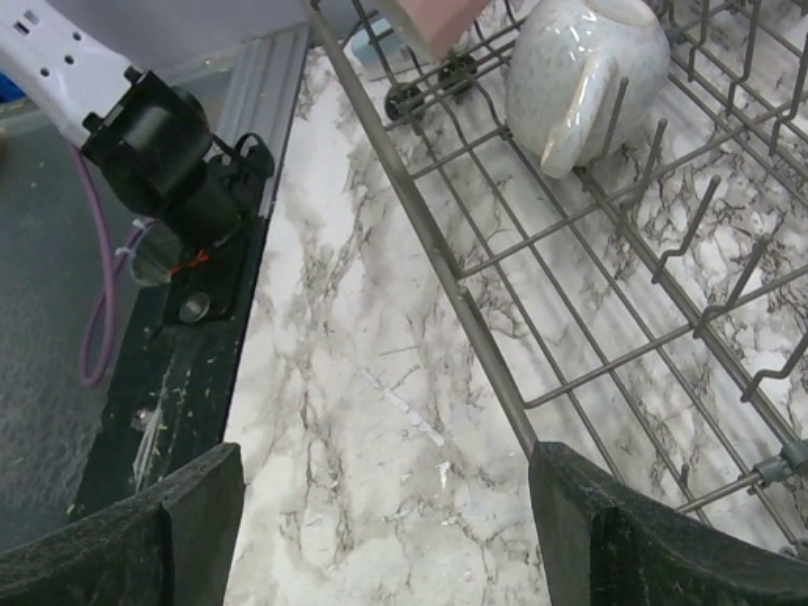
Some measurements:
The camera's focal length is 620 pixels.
(1) Viewed in portrait after an anticlockwise quarter-turn, does the handle lie toward the bottom or top?
(a) bottom
(b) top
Solution: (b)
(2) Ranking the objects by how close they appear to the image's bottom edge, closest first, does the handle rank above the white mug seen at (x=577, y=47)?
(a) no
(b) yes
Solution: (b)
(3) With image rows numbered from the top starting at zero, is the row number of the white mug smaller than that of the handle?
(a) no
(b) yes
Solution: (b)
